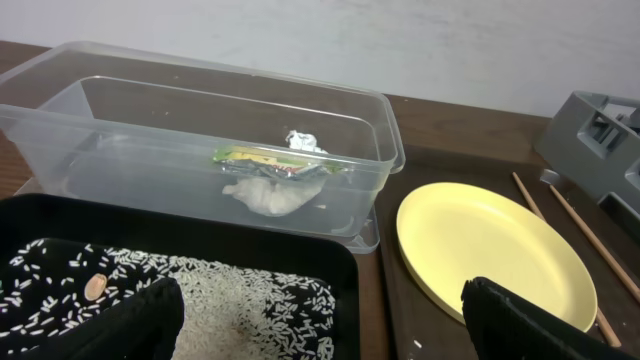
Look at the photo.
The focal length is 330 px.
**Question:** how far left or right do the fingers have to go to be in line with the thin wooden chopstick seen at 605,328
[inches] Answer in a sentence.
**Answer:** The lateral move that lines the hand up with the thin wooden chopstick seen at 605,328 is 9.7 in right.

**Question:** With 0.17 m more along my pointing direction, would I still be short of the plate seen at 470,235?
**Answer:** yes

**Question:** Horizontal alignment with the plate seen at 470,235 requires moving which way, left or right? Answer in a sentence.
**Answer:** In the photo, the plate seen at 470,235 is found to the right of the gripper.

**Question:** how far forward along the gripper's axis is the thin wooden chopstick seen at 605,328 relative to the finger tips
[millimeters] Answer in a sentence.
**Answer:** For the fingertips to be even with the thin wooden chopstick seen at 605,328, the arm must advance 125 mm.

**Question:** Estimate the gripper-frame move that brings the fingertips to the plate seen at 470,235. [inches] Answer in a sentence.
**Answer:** Measured from the fingertips in the gripper frame, the plate seen at 470,235 lies 6.2 in right, 5.1 in down and 8.4 in forward.

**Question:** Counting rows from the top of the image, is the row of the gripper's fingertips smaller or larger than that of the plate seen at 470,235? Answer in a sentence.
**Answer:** The row number is larger for the gripper's fingertips.

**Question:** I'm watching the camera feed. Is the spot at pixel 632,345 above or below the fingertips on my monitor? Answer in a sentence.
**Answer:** In the camera image, the spot at pixel 632,345 is below the fingertips.

